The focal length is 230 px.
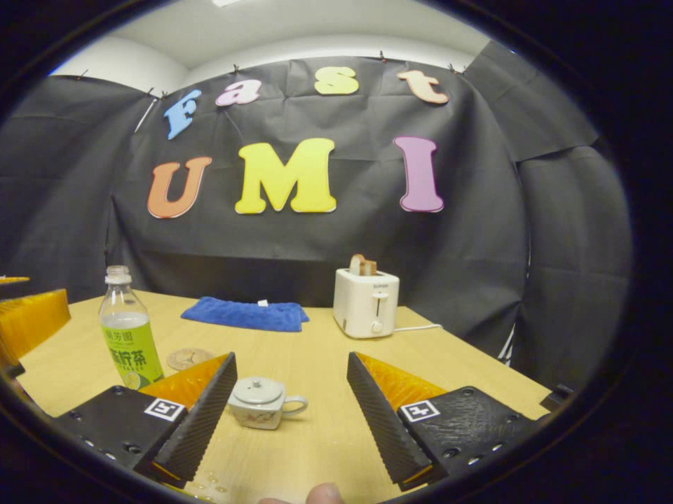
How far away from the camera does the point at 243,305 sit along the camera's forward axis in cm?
66.8

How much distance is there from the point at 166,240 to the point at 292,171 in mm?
616

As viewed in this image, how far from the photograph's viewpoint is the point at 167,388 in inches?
2.64

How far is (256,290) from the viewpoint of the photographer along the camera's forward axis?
78.7 centimetres

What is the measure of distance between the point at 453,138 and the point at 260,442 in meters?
1.075

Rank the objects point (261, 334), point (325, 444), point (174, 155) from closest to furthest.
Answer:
point (325, 444) < point (261, 334) < point (174, 155)

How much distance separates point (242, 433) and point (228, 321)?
1.382 ft

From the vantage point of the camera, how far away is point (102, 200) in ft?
2.285

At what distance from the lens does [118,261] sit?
0.768 m

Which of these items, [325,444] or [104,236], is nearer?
[325,444]

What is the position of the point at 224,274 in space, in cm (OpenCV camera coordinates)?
(-41.3, 9.1, 78.2)

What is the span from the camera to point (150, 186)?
2.658 feet

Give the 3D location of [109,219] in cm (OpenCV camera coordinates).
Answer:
(-115.2, -24.6, 74.5)

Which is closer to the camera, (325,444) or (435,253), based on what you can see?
(325,444)

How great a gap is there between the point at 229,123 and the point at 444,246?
105.4cm

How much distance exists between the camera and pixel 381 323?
1.684ft

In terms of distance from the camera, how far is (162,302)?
634mm

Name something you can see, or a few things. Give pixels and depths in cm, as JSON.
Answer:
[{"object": "white toaster", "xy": [366, 303], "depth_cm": 51.3}, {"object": "wooden tabletop", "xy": [461, 364], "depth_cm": 35.9}, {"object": "small teapot", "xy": [263, 402], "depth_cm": 17.0}, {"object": "round coaster", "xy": [189, 358], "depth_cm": 30.5}, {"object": "blue cloth", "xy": [245, 313], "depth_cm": 60.3}]
